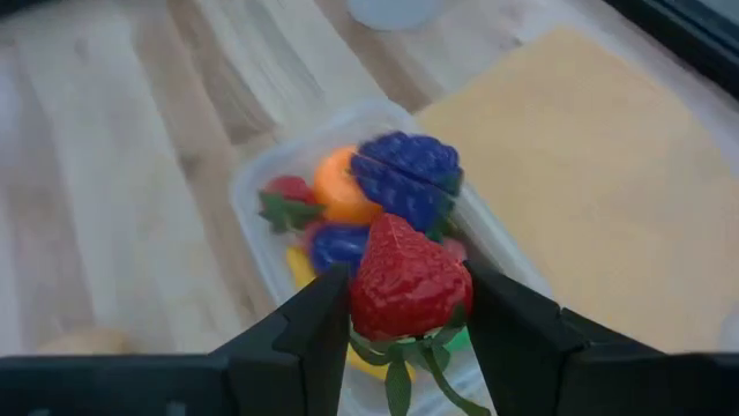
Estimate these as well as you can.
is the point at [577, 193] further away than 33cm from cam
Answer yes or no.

No.

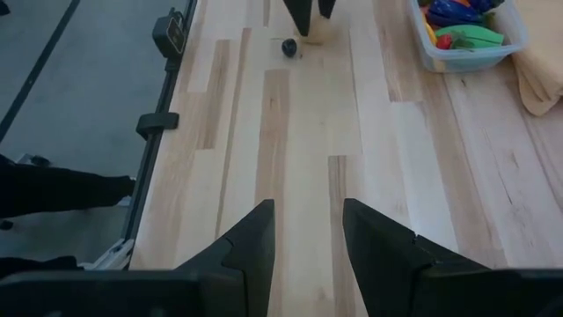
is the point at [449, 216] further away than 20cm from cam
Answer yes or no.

Yes.

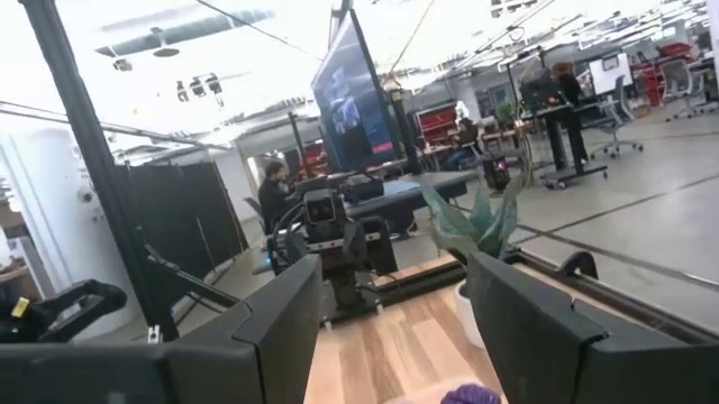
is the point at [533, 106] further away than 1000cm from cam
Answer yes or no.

No.

